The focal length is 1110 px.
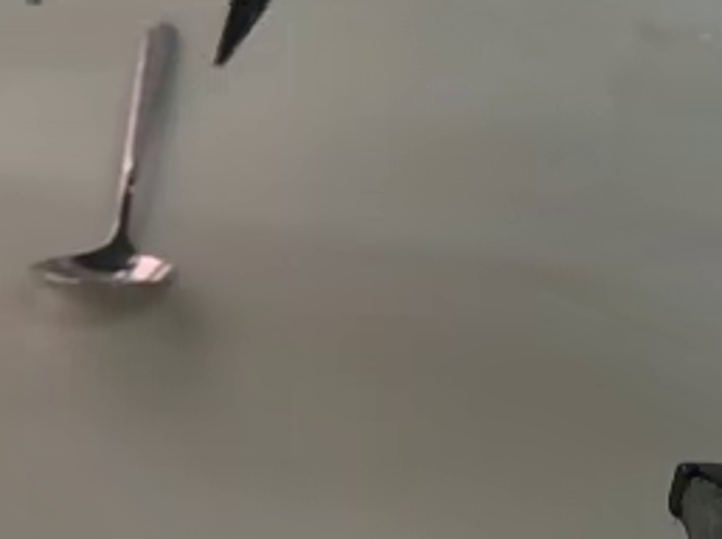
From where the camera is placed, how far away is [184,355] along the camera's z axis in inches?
11.87

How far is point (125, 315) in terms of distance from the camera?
0.309 m

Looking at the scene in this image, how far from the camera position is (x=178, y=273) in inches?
12.75

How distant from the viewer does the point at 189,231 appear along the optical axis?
33.7 centimetres

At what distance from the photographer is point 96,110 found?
372 millimetres

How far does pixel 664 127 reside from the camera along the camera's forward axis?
41.6 cm

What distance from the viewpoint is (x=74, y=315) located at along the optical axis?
1.004ft

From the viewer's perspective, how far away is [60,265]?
31.3cm

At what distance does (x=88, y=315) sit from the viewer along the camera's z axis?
0.307 metres
